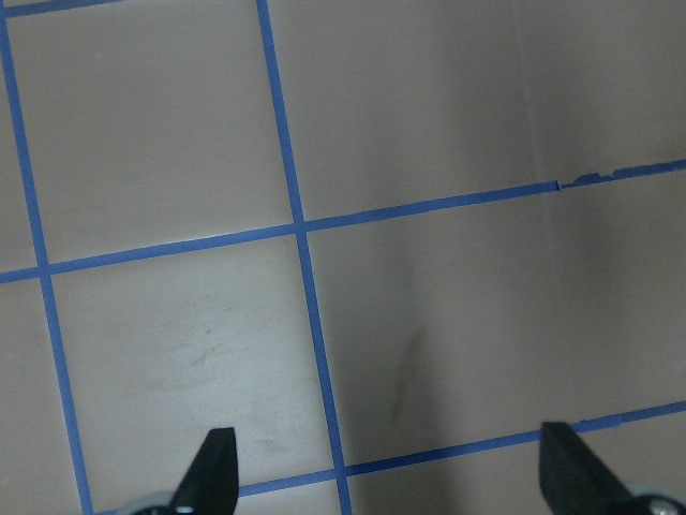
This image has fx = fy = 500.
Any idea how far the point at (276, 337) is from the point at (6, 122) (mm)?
320
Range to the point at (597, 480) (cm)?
11.3
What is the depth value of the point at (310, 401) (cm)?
47.8
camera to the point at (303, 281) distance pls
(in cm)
47.6
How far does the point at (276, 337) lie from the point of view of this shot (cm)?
47.6
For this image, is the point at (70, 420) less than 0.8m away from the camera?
Yes.
